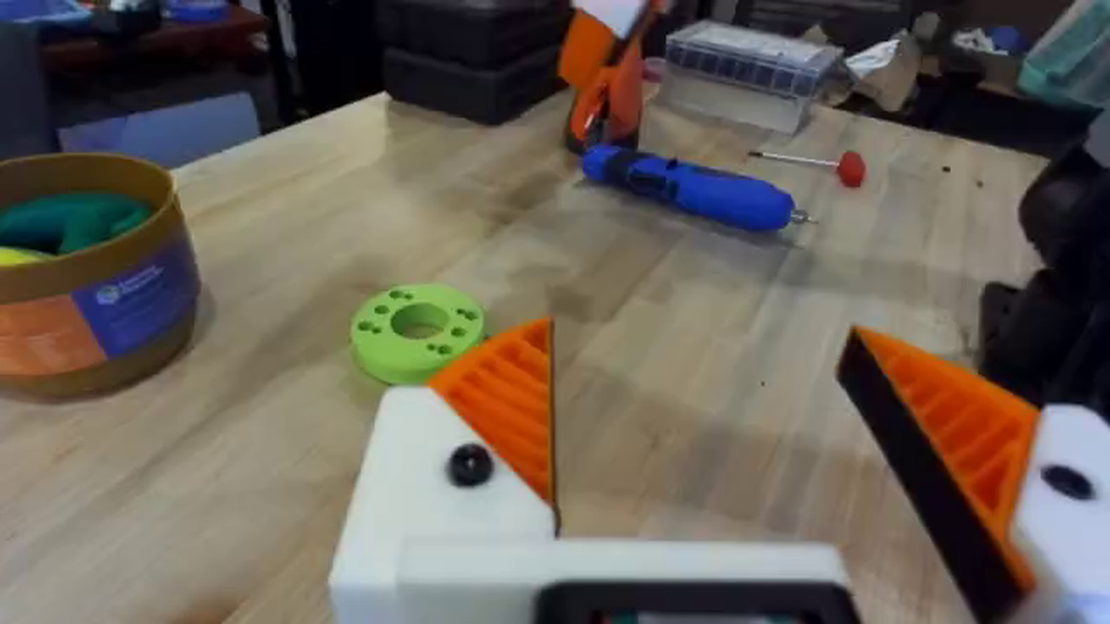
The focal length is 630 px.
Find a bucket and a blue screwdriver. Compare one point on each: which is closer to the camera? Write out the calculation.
Bucket: at (104, 304), depth ~ 34.0 cm
Blue screwdriver: at (687, 186), depth ~ 58.2 cm
Depths: 34.0 < 58.2
Closer to the camera: bucket
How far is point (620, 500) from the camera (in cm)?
34.1
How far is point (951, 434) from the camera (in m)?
0.16
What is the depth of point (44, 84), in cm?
94.3
